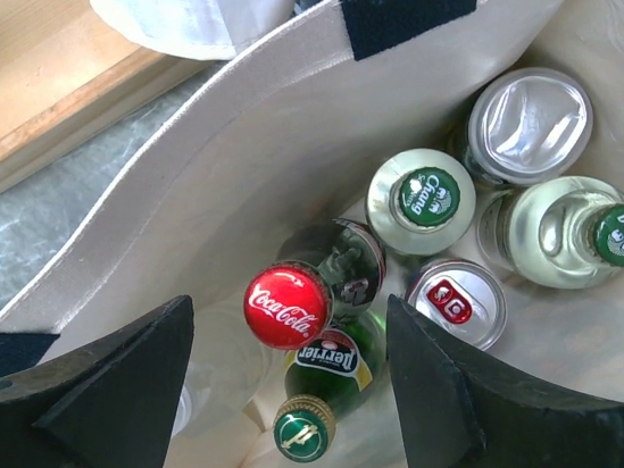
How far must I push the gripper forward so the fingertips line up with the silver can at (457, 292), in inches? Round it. It's 2 in.
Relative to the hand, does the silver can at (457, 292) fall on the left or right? The answer is right.
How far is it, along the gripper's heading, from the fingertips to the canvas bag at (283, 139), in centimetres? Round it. Something like 7 cm.
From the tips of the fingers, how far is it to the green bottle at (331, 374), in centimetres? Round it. 11 cm away.
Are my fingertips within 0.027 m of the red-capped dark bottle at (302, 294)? Yes
